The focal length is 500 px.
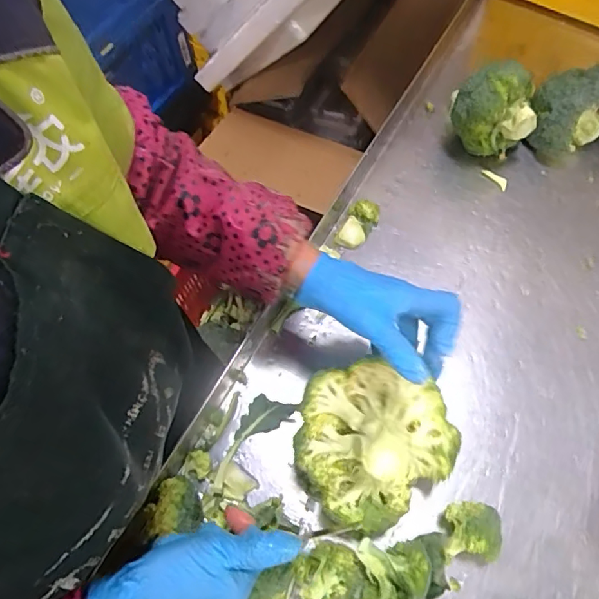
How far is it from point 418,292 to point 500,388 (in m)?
0.18

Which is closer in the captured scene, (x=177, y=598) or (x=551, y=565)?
(x=177, y=598)

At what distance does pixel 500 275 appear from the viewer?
0.59m

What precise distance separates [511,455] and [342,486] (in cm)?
17.8

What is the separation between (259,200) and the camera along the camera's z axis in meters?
0.43

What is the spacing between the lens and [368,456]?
400 millimetres

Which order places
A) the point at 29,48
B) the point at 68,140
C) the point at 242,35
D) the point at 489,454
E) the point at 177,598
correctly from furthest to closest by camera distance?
the point at 242,35 → the point at 489,454 → the point at 177,598 → the point at 68,140 → the point at 29,48

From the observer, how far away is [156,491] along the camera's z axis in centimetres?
46.8

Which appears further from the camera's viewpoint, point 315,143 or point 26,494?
point 315,143

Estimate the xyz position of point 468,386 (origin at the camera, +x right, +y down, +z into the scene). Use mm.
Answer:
(180, 92, 536)

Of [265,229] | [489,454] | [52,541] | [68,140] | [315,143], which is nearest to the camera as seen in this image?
[68,140]

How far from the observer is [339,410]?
1.489 ft

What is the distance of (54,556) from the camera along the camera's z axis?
27.5 cm

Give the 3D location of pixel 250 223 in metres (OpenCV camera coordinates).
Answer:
(-0.041, -0.063, 0.423)

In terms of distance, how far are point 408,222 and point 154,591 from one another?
0.47 metres

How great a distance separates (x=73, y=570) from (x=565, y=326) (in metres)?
0.51

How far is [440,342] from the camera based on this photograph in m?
0.43

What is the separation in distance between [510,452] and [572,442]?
0.06 metres

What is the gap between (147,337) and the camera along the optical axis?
13.31 inches

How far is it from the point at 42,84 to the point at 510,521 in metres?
0.50

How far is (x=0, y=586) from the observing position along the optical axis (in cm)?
26.2

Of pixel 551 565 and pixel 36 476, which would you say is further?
pixel 551 565

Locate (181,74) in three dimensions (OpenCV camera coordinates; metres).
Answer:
(-0.263, -0.504, 1.129)
